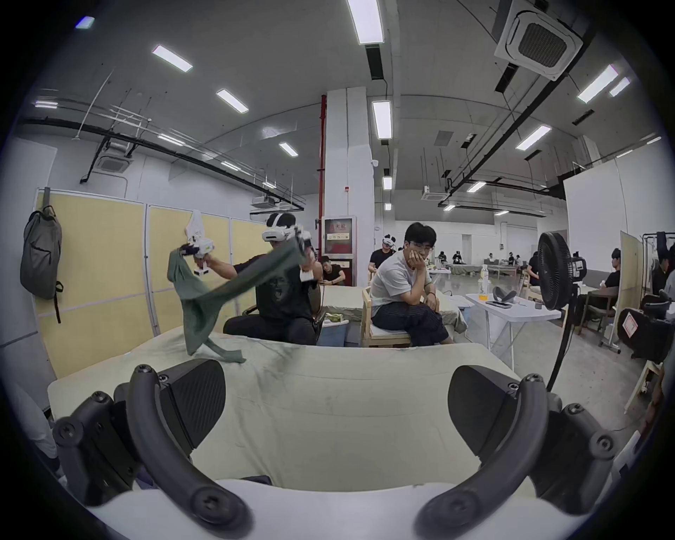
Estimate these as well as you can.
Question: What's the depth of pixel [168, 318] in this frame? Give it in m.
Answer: Approximately 1.301 m.

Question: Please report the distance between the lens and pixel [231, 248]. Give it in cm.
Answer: Approximately 233.5 cm.

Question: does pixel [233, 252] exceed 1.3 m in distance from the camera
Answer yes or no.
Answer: Yes.

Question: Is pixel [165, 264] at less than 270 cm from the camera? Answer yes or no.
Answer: Yes.

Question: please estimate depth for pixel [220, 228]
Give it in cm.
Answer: Approximately 210.1 cm.

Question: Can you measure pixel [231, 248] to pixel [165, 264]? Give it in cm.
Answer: Approximately 105.7 cm.

